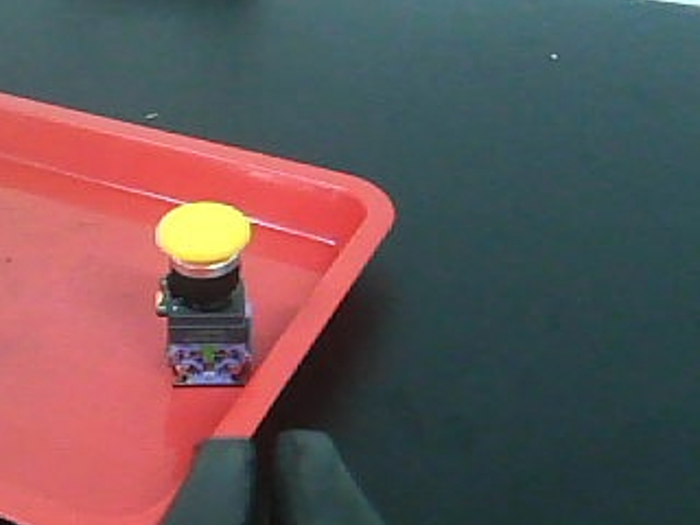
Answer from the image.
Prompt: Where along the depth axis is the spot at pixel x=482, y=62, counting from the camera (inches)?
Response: 30 in

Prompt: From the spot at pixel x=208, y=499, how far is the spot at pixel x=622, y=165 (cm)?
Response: 58 cm

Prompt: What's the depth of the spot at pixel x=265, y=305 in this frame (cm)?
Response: 52 cm

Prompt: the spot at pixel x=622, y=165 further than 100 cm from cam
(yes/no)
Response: No

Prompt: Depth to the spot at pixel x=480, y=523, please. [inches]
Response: 17 in

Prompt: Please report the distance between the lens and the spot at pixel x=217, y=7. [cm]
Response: 82 cm

